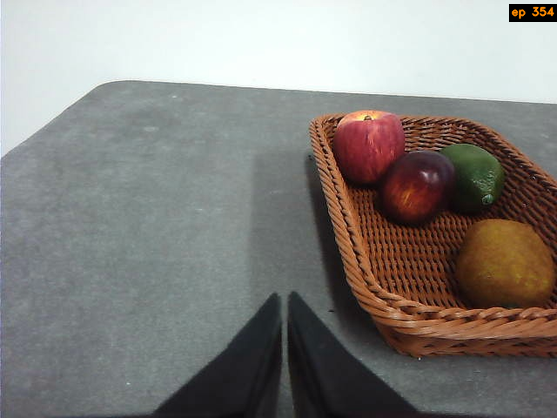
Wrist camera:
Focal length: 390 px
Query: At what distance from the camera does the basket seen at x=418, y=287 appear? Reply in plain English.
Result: Roughly 28.8 centimeters.
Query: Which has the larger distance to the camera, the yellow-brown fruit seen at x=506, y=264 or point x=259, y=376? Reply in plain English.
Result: Farther: the yellow-brown fruit seen at x=506, y=264
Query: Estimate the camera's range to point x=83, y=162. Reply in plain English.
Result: Somewhere near 43.5 centimeters.
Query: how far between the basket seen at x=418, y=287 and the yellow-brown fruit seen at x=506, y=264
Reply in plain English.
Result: Close to 6.1 centimeters.
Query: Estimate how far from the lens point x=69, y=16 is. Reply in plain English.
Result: Depth: 62.4 centimeters.
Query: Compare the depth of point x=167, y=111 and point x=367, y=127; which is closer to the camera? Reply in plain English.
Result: point x=367, y=127
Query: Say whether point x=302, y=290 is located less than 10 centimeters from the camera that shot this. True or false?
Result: False
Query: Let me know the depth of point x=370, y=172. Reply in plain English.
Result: Estimated at 37.5 centimeters.
